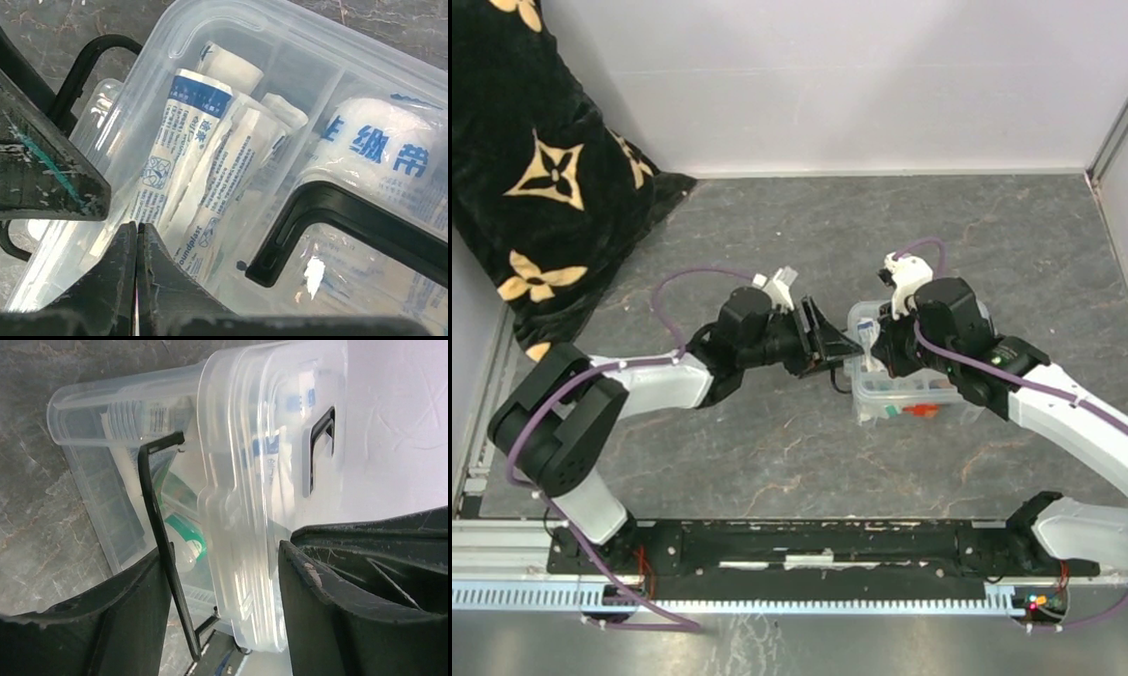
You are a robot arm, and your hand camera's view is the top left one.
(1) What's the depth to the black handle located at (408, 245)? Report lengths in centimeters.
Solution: 14.9
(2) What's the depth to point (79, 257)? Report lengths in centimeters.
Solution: 15.6
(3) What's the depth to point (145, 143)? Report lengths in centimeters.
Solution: 16.3
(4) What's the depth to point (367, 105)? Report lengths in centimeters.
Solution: 15.4
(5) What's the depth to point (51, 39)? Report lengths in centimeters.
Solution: 29.1
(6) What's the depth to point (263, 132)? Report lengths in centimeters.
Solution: 15.6
